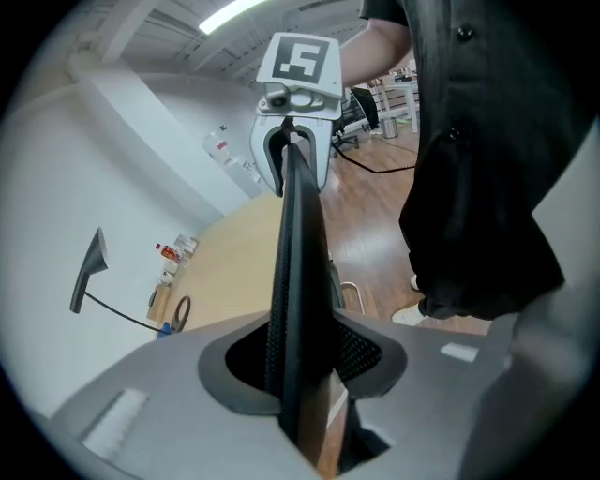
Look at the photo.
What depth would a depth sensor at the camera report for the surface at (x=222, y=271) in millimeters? 502
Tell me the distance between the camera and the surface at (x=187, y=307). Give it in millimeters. 487
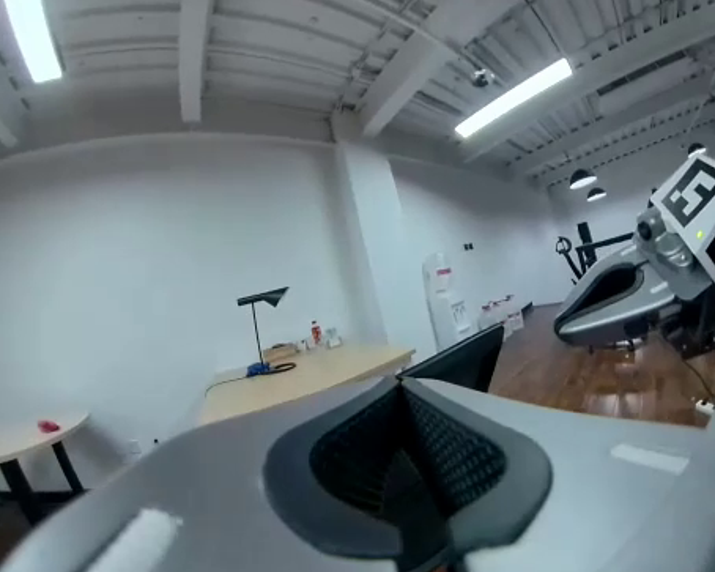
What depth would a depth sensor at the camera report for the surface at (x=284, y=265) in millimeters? 1971
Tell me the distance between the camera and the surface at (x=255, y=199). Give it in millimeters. 1887
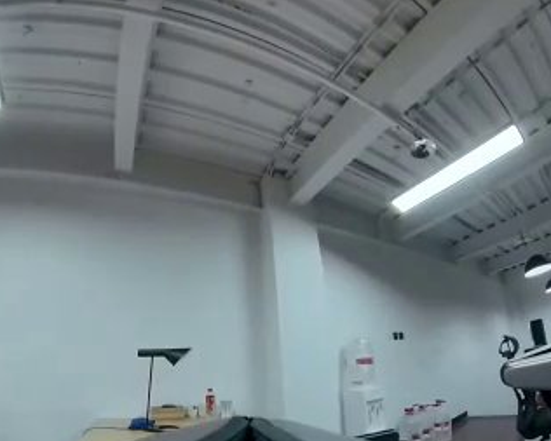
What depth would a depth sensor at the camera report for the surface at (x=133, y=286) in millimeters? 1776
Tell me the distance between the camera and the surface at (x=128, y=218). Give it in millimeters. 2024
